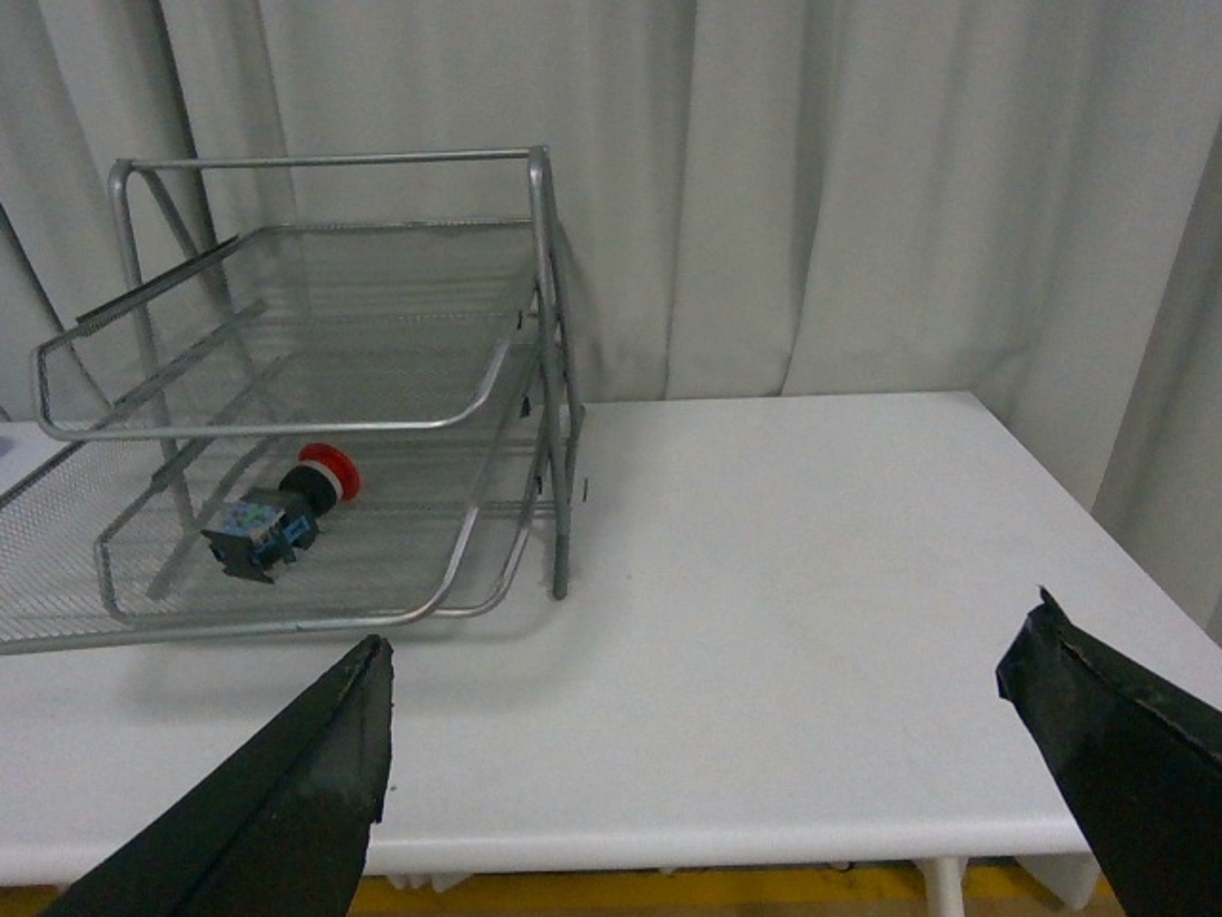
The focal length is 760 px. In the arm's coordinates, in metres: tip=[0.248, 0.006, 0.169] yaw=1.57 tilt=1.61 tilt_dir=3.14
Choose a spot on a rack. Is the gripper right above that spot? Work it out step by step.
Rack: pixel (547, 285)
Where the gripper would land: below the picture
Offset right in the picture: about -0.050 m
Offset up in the picture: about 0.386 m
Picture right, in the arm's axes = (cos(yaw), sin(yaw)) = (cos(1.57), sin(1.57)) = (0.001, 1.000)
Picture up, in the arm's axes = (-sin(yaw), cos(yaw)) = (-1.000, 0.001)
Move = offset right * picture right + offset up * picture up = -0.050 * (0.001, 1.000) + 0.386 * (-1.000, 0.001) = (-0.386, -0.050) m
New position = tip + move = (0.248, 0.006) + (-0.386, -0.050) = (-0.138, -0.044) m
Distance to move = sqrt((-0.386)^2 + (-0.050)^2) = 0.389 m
Lined up (within 0.02 m)? 0.389 >= 0.02, so no
